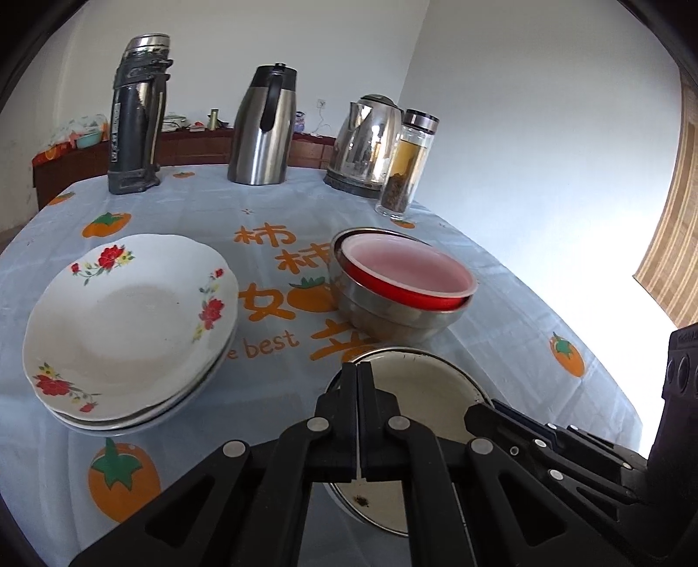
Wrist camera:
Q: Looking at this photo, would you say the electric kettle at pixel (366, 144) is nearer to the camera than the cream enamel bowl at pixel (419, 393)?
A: no
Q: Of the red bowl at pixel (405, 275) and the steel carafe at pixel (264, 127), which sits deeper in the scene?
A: steel carafe
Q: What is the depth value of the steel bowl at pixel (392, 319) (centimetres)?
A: 18.2
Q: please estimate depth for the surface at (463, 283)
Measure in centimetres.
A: 21.2
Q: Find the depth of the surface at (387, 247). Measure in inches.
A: 9.9
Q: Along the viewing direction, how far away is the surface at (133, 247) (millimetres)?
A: 175
